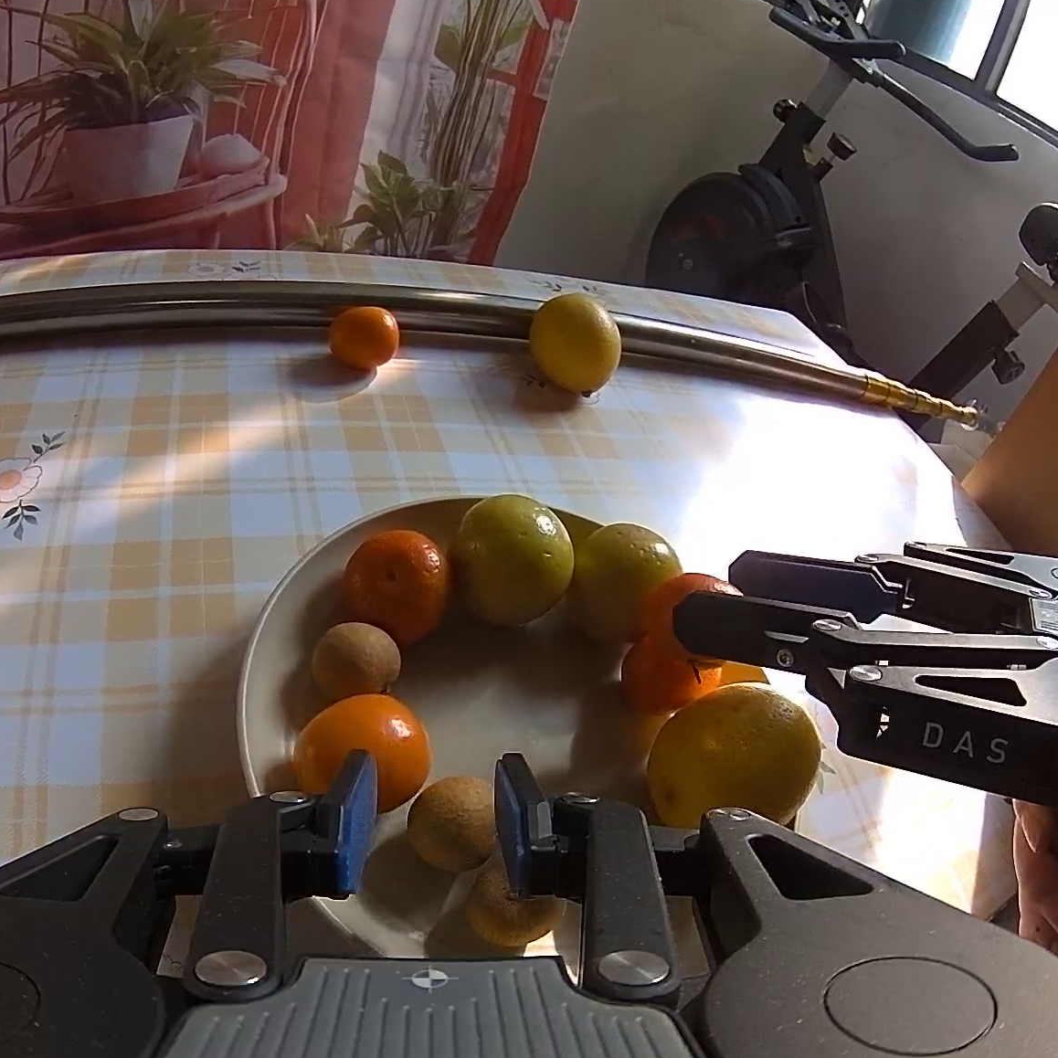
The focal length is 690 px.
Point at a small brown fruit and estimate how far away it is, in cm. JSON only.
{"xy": [354, 661], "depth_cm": 21.1}
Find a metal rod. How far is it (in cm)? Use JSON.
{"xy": [193, 306], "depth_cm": 34.5}
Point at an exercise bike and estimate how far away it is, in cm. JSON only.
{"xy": [745, 237], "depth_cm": 109.3}
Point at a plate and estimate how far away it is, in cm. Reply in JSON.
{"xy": [537, 690], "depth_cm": 24.6}
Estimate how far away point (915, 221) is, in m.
0.949
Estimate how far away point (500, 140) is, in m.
0.863
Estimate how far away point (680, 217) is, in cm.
126.3
